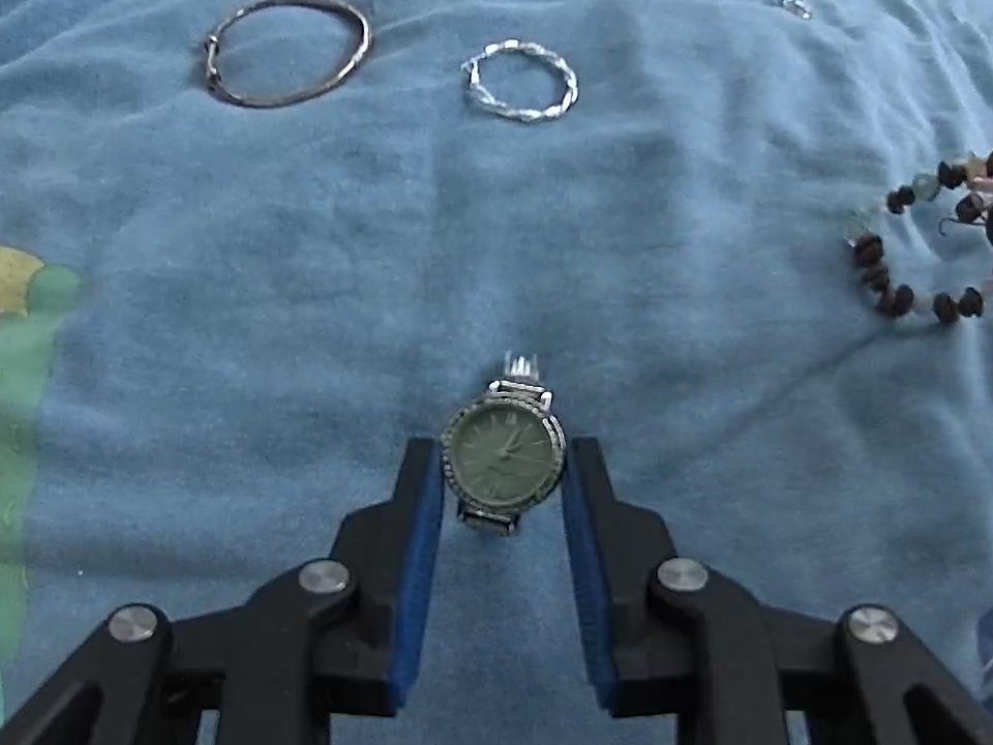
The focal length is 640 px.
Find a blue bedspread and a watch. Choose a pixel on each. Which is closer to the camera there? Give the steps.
Blue bedspread: pixel (50, 337), depth: about 15.5 cm
Watch: pixel (504, 441), depth: about 11.1 cm
Depths: 11.1 < 15.5
Closer to the camera: watch
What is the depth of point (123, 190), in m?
0.18
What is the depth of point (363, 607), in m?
0.07
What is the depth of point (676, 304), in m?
0.18
